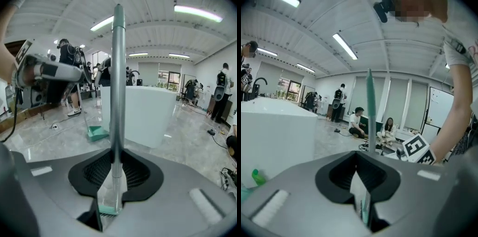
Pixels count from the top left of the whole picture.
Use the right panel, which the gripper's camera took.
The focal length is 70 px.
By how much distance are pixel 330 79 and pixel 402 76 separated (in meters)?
4.111

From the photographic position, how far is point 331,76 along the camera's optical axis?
400.0 centimetres

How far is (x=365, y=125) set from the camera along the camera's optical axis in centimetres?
232.2

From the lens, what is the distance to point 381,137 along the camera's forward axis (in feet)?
6.360

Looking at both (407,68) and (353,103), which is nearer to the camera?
(407,68)

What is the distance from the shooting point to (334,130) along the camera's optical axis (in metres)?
1.821

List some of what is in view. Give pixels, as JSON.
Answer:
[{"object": "handle", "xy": [370, 111]}]

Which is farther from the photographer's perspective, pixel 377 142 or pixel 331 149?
pixel 377 142

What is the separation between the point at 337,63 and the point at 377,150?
3.984 m

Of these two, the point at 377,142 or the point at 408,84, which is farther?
the point at 408,84

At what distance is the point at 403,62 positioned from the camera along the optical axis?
6.315 ft

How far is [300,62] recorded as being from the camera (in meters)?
2.667

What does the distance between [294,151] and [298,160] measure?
4.01 inches

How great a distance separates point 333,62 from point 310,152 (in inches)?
155.32

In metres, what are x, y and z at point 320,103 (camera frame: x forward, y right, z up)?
(3.976, -2.411, 0.919)

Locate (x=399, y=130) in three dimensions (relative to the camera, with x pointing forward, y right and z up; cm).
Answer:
(247.6, 155.3, -45.1)

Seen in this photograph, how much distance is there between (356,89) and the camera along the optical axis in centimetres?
342.3

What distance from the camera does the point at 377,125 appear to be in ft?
7.425
